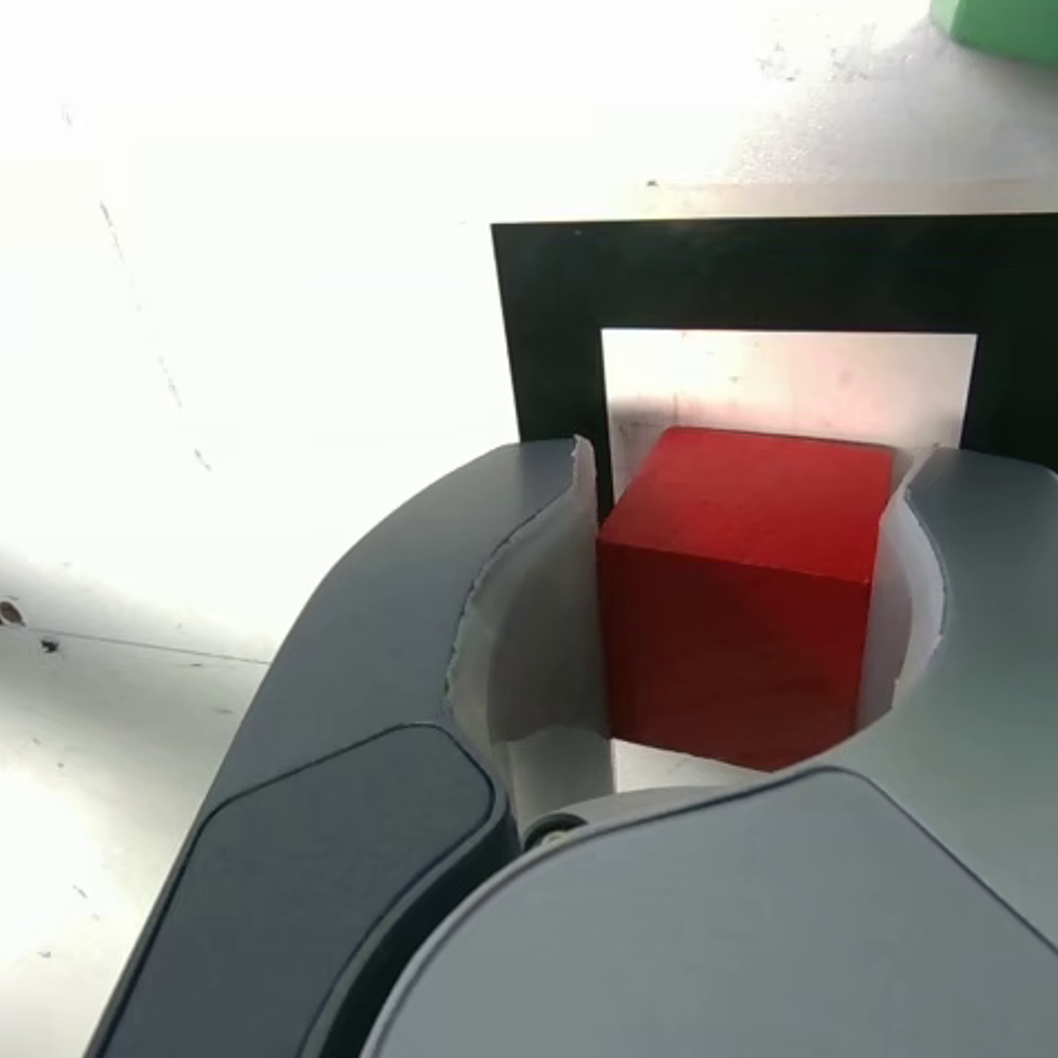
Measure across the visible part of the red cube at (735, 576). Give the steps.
Real size ≈ 5.5 cm
Endpoints: (707, 758), (758, 435)
Size in pixels = √((758 − 707)² + (758 − 435)²) = 327 px
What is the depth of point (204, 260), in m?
0.166
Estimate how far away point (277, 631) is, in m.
0.219
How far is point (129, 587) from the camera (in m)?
0.225
